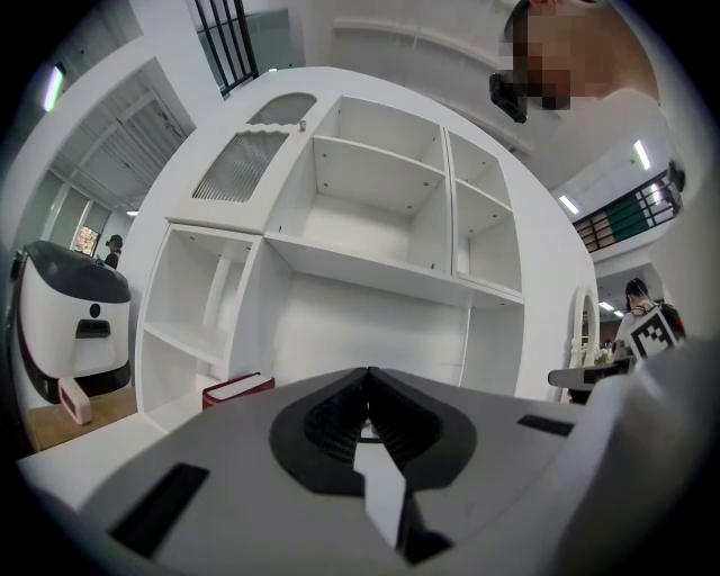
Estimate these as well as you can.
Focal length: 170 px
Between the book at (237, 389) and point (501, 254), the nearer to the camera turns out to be the book at (237, 389).
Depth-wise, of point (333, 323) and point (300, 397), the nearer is point (300, 397).
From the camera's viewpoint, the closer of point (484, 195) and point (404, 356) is point (484, 195).
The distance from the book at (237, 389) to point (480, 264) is 801 millimeters.
